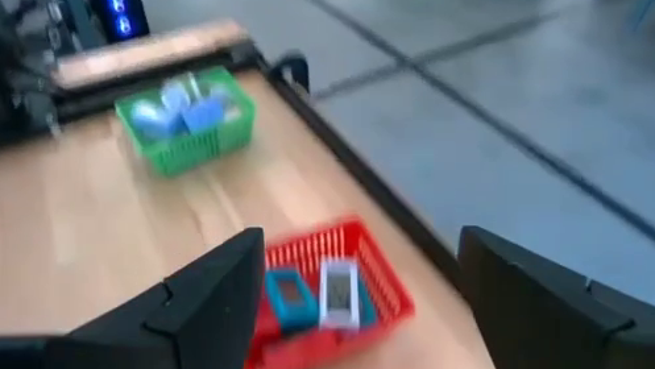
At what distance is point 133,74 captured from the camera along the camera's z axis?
66.7 cm

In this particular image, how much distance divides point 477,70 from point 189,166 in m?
2.105

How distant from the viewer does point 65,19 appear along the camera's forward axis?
80.94 inches

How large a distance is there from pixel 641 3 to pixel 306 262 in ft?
10.110

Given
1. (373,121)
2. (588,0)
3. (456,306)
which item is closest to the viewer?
(456,306)

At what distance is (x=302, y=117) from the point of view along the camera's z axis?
0.617 metres

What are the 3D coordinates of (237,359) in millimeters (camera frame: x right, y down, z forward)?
(-18, 35, 86)

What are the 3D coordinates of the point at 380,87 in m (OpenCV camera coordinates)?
(0.270, -0.496, 2.171)

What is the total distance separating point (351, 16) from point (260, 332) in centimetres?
268.8

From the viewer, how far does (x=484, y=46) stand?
2486 mm

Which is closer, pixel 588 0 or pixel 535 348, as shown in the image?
pixel 535 348

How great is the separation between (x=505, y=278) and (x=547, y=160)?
1.945 metres

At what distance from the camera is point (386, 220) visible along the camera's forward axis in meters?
0.489

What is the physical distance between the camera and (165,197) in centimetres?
51.1

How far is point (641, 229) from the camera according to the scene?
1.550 metres

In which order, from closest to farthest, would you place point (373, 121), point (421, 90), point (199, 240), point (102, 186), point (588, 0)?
1. point (199, 240)
2. point (102, 186)
3. point (373, 121)
4. point (421, 90)
5. point (588, 0)

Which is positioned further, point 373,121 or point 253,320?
point 373,121

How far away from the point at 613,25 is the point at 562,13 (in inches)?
12.38

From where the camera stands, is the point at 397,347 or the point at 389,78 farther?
the point at 389,78

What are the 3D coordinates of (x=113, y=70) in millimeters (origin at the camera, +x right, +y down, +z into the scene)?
(-349, -187, 690)

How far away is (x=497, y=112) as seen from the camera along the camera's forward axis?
6.668 ft

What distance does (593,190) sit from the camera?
1.683 m

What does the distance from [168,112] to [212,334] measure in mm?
474
